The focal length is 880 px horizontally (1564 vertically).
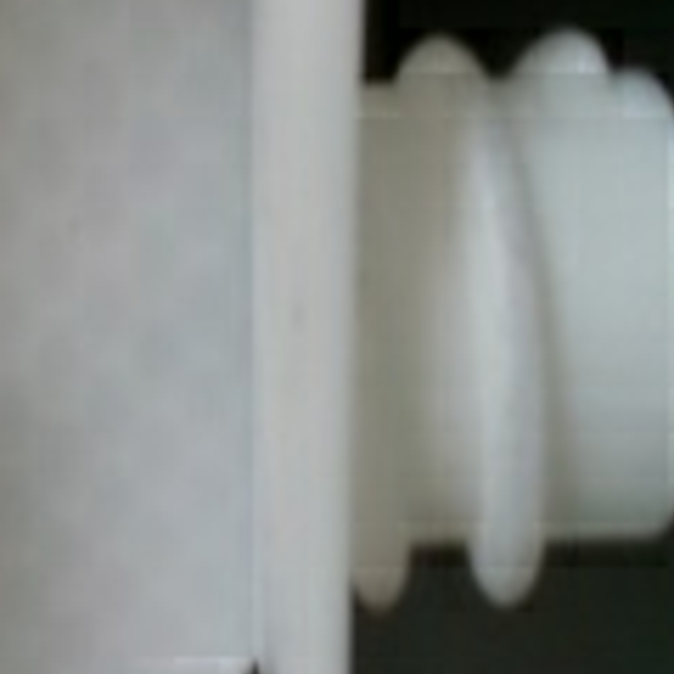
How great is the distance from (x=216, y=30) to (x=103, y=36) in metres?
0.012

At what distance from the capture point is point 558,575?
0.113 metres

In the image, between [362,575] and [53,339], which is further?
[53,339]

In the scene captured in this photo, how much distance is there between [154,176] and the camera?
0.308 feet

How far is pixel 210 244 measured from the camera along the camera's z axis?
0.096m

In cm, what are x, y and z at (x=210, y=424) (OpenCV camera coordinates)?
(-1.4, 0.6, 10.1)

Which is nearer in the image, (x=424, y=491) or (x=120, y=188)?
(x=424, y=491)

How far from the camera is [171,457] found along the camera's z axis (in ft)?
0.331

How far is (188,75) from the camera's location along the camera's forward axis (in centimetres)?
9.2

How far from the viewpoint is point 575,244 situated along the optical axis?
6.6 cm

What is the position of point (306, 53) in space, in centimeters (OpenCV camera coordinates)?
(-0.2, -0.8, 4.4)

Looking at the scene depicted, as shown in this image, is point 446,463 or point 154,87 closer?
point 446,463

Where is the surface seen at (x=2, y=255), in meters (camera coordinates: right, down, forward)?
(-0.036, -0.005, 0.093)

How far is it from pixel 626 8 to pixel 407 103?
0.136 ft

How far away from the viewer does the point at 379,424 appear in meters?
0.065

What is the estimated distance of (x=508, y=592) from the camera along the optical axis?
0.228 ft

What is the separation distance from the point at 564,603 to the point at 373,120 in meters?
0.059

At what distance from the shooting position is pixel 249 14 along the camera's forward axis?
92 millimetres
